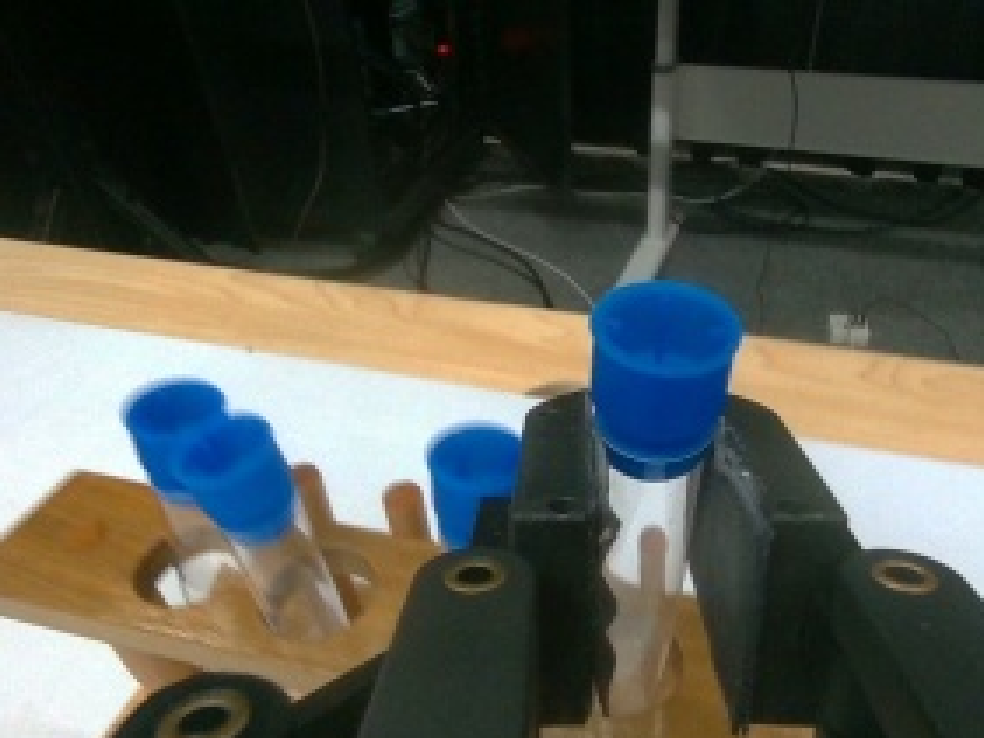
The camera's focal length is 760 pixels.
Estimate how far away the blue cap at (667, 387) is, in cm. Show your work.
Actual size: about 2.0 cm
Edges: (667, 281), (667, 477)
Size in pixels = 477 - 281 = 196 px
Distance = focal length * actual size / size in pixels = 760 * 2.0 / 196 = 7.8 cm
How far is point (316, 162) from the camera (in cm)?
143.5
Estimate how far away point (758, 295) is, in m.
1.554
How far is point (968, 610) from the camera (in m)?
0.065
